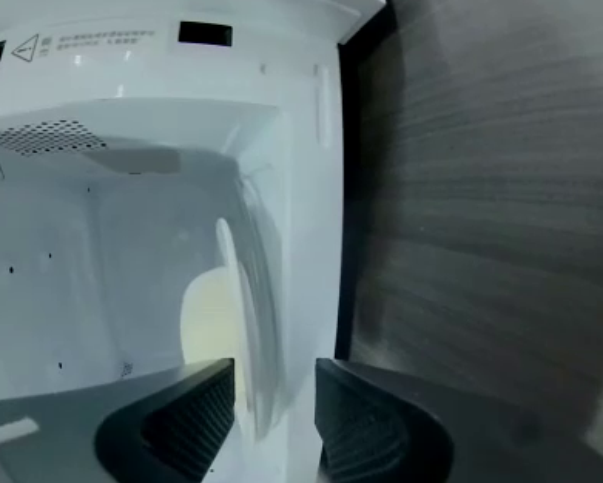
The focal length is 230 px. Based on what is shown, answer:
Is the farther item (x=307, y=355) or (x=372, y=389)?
(x=307, y=355)

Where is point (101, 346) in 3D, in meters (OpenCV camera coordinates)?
(-0.271, 0.144, 0.232)

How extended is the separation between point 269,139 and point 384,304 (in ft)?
0.350

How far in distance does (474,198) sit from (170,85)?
0.119m

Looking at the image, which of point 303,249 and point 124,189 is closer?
point 303,249

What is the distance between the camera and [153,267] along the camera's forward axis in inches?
10.67

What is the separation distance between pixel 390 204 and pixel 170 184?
0.840ft

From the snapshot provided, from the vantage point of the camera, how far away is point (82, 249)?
0.697ft

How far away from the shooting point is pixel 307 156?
0.332ft

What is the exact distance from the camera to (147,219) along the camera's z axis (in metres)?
0.255

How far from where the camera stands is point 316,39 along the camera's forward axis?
0.298 ft

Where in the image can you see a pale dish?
(244,318)

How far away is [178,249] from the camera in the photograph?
0.278 meters

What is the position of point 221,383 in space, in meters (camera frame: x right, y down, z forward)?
(-0.031, 0.057, 0.080)

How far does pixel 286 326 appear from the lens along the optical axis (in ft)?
0.393

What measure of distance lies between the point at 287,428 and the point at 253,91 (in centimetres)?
17.9

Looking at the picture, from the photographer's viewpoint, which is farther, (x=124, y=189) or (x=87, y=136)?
(x=124, y=189)

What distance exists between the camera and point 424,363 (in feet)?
0.297
